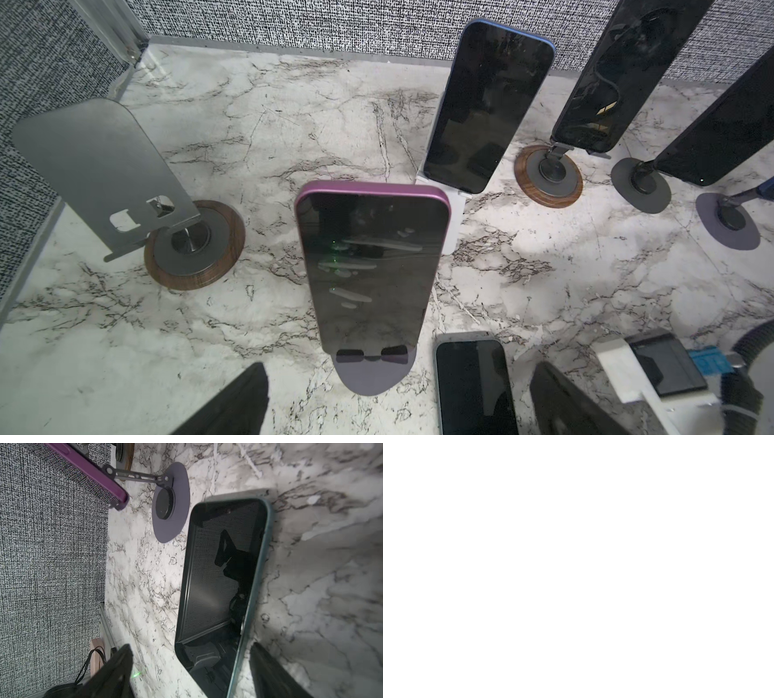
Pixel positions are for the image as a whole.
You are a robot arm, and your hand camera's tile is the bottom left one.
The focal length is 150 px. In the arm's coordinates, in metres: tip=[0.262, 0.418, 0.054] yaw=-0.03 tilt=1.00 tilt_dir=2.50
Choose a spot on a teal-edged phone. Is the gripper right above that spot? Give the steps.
Teal-edged phone: at (221, 579)
Where the gripper would land: (216, 640)
Error right in the image ≈ 0.008 m
Error up in the image ≈ 0.044 m
Image right, in the arm's axes = (cos(yaw), sin(yaw)) = (cos(-0.03), sin(-0.03)) = (1.000, -0.030)
Image up, in the arm's axes = (-sin(yaw), cos(yaw)) = (0.030, 1.000)
Move = error right · image right + error up · image up = 0.008 · (1.000, -0.030) + 0.044 · (0.030, 1.000) = (0.009, 0.044) m
Target = tip + move = (0.262, 0.418) + (0.009, 0.044) = (0.271, 0.462) m
Length of the move = √(0.009² + 0.044²) = 0.045 m
Lined up (within 0.02 m)? 0.045 ≥ 0.02, so no
